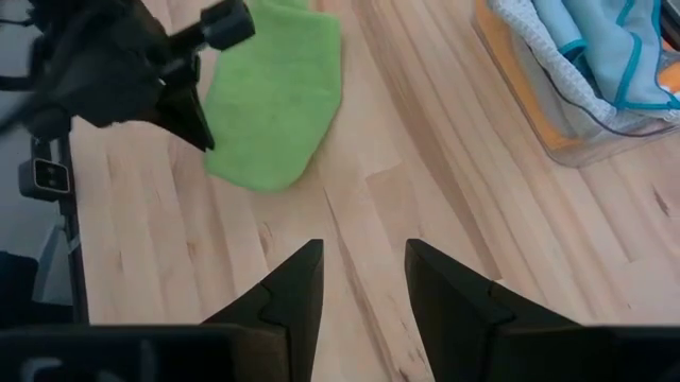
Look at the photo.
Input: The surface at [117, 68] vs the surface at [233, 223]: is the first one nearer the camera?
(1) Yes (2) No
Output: 1
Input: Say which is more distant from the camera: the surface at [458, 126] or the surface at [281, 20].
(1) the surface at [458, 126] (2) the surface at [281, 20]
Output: 2
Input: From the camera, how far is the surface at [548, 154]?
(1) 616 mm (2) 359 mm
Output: 2
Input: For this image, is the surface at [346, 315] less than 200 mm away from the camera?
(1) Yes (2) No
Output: 2
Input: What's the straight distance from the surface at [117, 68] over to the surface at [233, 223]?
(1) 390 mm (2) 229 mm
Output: 2
